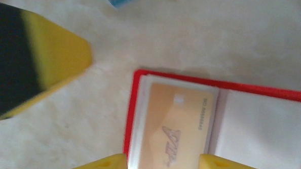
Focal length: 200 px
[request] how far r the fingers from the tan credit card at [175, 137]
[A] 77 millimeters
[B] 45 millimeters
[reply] [A]
